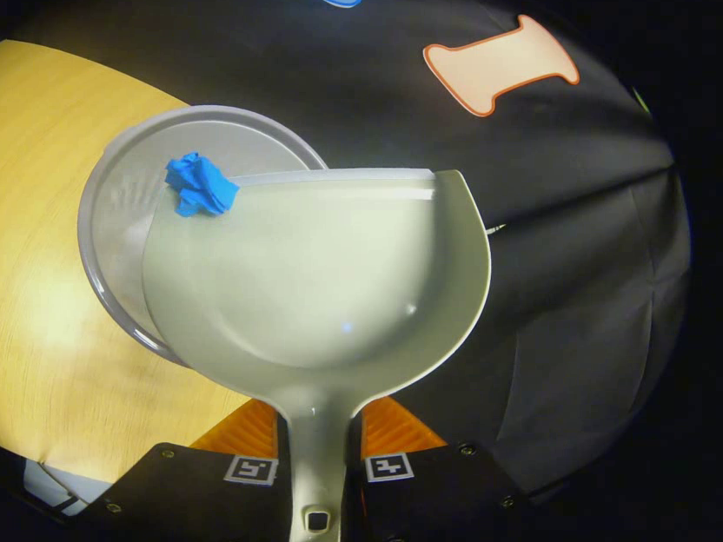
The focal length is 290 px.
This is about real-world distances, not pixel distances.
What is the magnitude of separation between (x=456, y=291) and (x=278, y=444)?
116 mm

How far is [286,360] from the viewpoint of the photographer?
13.4cm

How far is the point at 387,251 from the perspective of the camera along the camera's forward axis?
0.15 meters

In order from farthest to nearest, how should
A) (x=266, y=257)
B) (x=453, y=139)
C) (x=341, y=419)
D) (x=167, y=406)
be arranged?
(x=453, y=139) → (x=167, y=406) → (x=266, y=257) → (x=341, y=419)

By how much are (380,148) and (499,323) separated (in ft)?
1.38

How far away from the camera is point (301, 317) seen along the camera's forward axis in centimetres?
14.0

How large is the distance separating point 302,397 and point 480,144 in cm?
49.0

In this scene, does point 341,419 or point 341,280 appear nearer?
point 341,419

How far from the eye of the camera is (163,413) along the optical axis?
26.4 cm

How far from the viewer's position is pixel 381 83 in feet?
1.06

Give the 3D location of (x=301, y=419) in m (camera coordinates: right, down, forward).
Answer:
(-0.023, 0.071, 0.100)

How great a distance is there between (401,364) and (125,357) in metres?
0.35

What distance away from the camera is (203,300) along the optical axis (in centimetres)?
13.2

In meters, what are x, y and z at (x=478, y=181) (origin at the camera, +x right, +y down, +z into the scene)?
(0.226, -0.189, 0.471)

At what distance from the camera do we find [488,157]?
42.8 cm

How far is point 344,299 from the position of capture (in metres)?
0.14

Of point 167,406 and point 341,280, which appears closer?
point 341,280

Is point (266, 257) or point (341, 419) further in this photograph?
point (266, 257)

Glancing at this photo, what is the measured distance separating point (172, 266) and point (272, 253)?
0.187 feet

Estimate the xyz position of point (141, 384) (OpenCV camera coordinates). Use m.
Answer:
(-0.285, 0.176, 0.253)

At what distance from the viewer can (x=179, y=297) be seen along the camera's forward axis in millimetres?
121

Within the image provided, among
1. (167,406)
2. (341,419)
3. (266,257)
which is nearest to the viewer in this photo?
(341,419)

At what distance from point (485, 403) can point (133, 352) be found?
0.59 metres
